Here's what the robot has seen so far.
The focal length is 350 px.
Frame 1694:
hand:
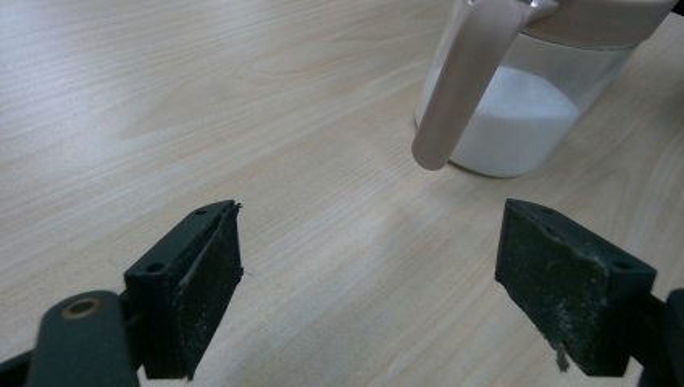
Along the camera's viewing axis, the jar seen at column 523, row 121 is 16.0 cm out.
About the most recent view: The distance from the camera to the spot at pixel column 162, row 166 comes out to 16.7 cm.
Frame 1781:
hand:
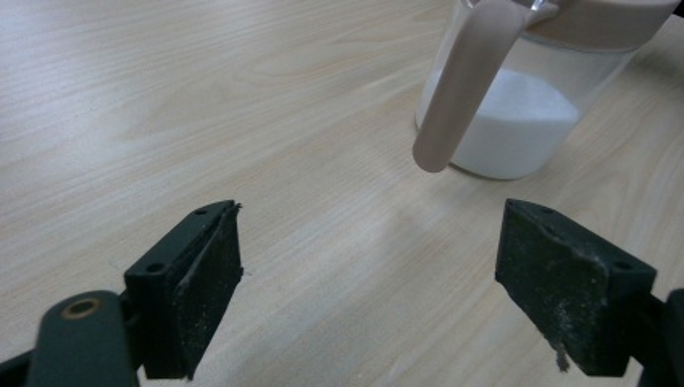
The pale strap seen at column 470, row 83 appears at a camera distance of 12.3 cm.
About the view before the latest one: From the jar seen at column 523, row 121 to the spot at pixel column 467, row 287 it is 8.0 cm.
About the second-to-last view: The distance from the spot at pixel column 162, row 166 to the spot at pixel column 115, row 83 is 7.7 cm.
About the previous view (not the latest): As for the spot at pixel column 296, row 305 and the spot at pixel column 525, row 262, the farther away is the spot at pixel column 296, row 305.
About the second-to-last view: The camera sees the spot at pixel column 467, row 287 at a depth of 14.6 cm.
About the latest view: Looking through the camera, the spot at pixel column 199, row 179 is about 16.6 cm away.
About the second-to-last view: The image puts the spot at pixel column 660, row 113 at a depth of 24.8 cm.
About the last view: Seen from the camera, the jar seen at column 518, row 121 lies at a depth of 16.1 cm.
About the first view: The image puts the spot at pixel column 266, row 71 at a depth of 22.5 cm.
